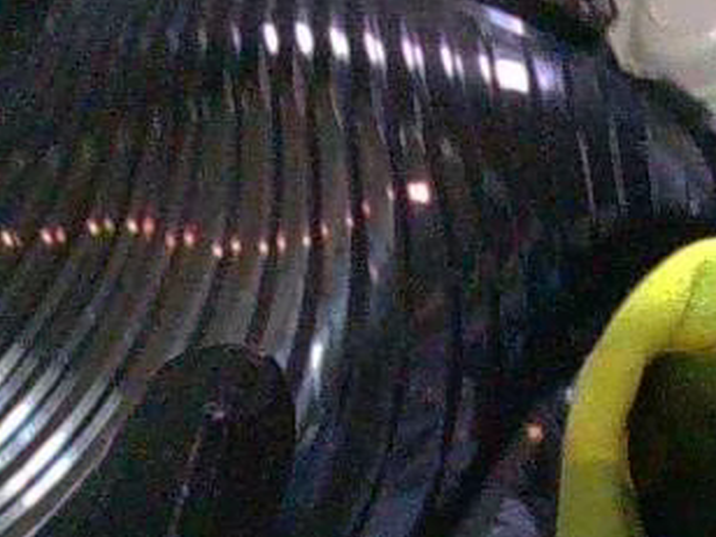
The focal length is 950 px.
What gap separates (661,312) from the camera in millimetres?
91

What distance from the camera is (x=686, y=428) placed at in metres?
0.081

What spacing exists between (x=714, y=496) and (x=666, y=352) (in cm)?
1.7

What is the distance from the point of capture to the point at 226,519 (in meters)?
0.073

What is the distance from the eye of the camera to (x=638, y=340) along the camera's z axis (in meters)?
0.091

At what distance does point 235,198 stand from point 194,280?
0.119ft

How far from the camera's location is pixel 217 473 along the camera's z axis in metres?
0.075

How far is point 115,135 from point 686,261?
1.159 ft

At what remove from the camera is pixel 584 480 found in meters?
0.089

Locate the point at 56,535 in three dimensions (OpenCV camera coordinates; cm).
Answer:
(-2.3, 2.0, 7.1)

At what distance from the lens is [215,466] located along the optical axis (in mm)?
75

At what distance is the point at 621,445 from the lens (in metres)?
0.090

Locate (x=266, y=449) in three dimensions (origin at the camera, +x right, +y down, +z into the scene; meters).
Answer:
(-0.008, 0.017, 0.086)

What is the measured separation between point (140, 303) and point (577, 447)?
0.285m

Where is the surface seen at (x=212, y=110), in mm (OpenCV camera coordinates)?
(-60, -64, 392)

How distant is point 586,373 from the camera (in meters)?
0.092
